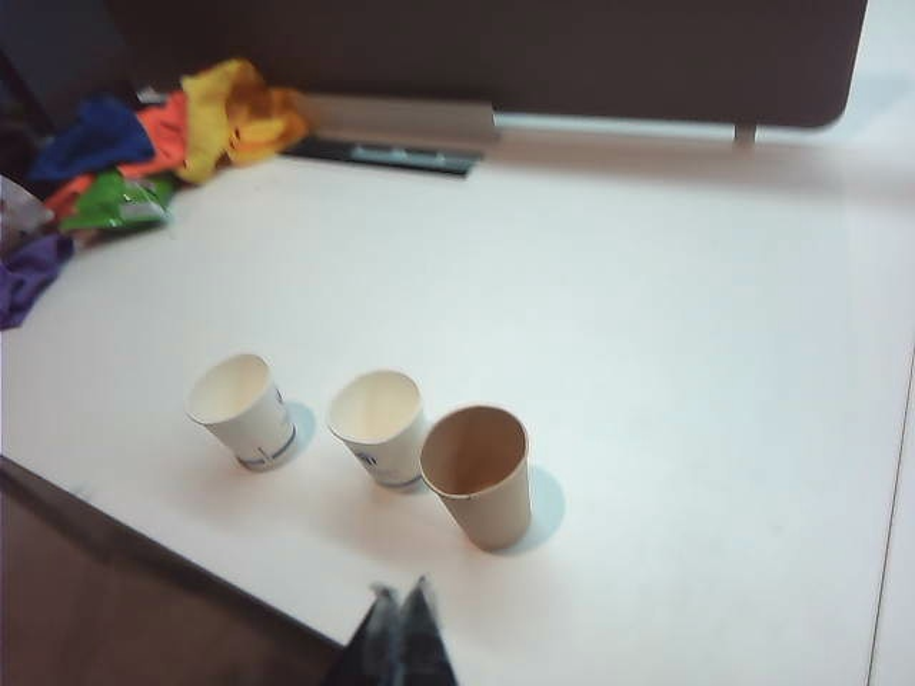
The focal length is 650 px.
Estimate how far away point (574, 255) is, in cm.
69.9
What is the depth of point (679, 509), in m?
0.467
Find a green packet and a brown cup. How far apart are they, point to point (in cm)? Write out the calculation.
Green packet: at (119, 203), depth ≈ 90.5 cm
Brown cup: at (475, 450), depth ≈ 48.8 cm
Gap across the image ≈ 55.8 cm
Depth gap = 90.5 − 48.8 = 41.7 cm
Straight-line distance = √(gap across the image² + depth gap²) = √(55.8² + 41.7²) = 69.7 cm
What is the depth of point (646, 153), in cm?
81.1
